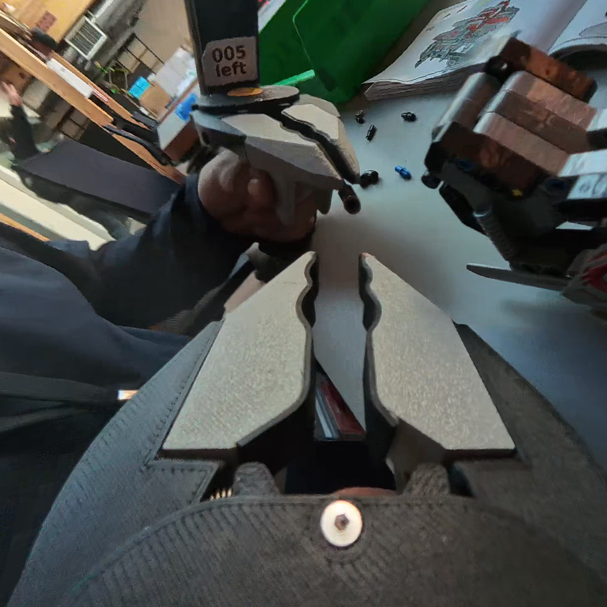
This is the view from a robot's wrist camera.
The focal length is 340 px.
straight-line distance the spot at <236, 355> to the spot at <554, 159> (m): 0.099
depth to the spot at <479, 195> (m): 0.104
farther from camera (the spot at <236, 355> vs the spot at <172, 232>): spot at <172, 232>
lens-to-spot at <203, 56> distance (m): 0.234
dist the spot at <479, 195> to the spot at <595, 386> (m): 0.079
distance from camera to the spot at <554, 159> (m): 0.084
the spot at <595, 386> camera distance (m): 0.110
